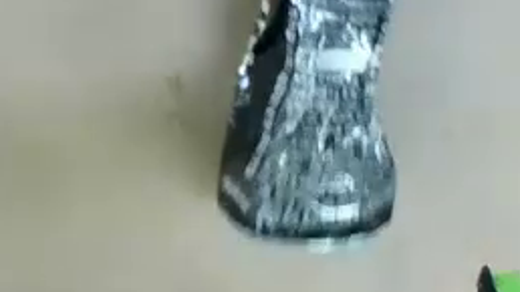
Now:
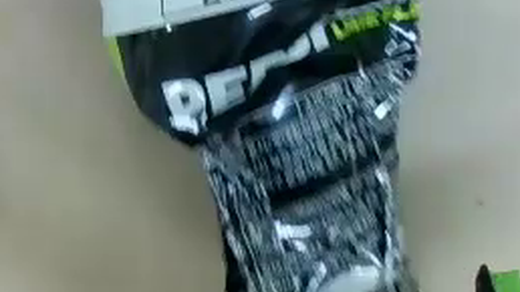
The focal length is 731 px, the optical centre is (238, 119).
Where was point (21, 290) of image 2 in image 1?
[74, 25]
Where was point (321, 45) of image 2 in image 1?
out of view
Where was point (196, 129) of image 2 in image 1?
out of view
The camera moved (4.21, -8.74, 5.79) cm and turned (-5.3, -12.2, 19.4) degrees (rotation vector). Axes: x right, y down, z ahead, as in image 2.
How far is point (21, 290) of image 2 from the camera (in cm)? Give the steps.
In image 1: (74, 25)
Lens distortion: too large to triangulate
Estimated depth ≈ 18.4 cm
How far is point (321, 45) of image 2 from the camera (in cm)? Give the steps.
In image 1: out of view, so can't triangulate
Estimated depth ≈ 12.1 cm
